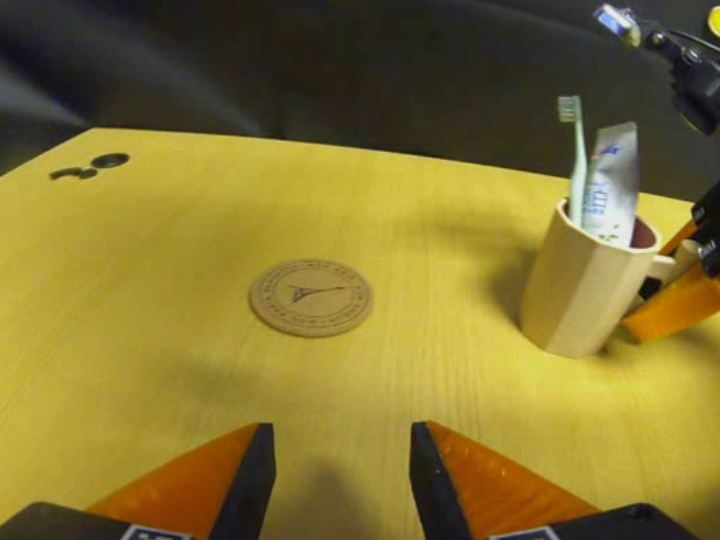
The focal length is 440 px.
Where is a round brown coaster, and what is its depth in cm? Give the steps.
Position in the image: (308, 293)
Endpoints: (250, 298), (370, 298)
Size in pixels = 370 - 250 = 120 px
True size ~ 8.9 cm
Distance = focal length * true size / size in pixels = 440 * 8.9 / 120 = 32.6 cm
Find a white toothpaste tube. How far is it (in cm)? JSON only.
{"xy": [611, 187], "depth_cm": 26.2}
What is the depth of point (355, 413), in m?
0.230
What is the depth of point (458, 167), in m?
0.576
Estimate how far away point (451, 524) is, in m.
0.081
